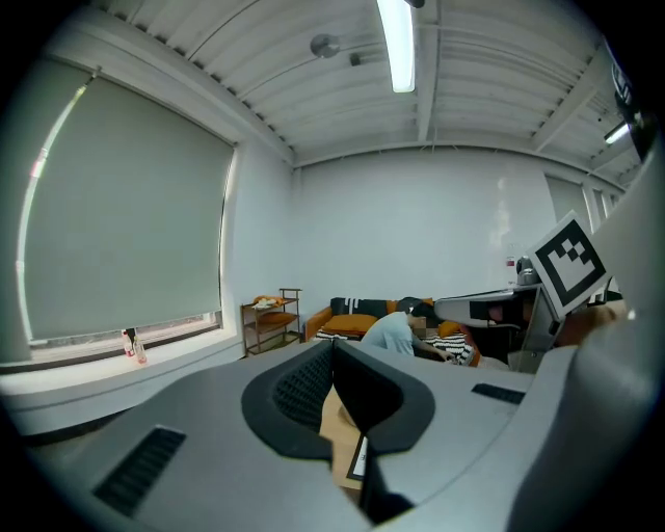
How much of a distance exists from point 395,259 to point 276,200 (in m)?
1.924

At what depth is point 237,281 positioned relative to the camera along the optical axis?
159.2cm

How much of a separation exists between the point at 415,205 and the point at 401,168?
0.614 meters

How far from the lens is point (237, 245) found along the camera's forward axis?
1592mm

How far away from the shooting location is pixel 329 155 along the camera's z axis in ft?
7.276

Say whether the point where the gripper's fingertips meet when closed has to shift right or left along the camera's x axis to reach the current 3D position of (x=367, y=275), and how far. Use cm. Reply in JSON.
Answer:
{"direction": "right", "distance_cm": 50.6}

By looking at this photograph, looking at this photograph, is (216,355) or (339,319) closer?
(216,355)

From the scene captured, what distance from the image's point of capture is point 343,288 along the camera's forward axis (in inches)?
91.02

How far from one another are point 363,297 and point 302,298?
97.5cm

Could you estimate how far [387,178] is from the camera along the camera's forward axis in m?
2.119

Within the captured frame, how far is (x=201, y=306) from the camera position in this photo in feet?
4.454

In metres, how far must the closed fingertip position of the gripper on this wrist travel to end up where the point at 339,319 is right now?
1.831

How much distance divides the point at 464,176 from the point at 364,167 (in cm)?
154.6

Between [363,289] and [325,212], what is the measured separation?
1314mm

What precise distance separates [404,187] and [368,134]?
989 mm

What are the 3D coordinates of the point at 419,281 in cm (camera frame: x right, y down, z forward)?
(119.3, 25.4, 196.6)

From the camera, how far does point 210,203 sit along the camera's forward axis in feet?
4.705

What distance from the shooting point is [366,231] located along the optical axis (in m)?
2.217

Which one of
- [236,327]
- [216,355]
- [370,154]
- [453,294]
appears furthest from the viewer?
[370,154]

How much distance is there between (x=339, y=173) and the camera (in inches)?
93.07

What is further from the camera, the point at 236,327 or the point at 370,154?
the point at 370,154

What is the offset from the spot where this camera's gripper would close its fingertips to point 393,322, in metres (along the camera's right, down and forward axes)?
(0.478, 0.420, 1.032)

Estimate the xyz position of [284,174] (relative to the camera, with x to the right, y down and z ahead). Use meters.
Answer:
(-0.769, -1.450, 2.328)

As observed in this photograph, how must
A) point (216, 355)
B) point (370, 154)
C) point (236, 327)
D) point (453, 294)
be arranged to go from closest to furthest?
point (216, 355), point (236, 327), point (453, 294), point (370, 154)

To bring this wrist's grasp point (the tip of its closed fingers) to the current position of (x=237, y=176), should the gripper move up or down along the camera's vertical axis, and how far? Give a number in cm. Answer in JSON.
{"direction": "up", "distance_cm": 107.0}

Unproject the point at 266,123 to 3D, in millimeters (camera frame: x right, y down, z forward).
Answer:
(-894, -1932, 1663)
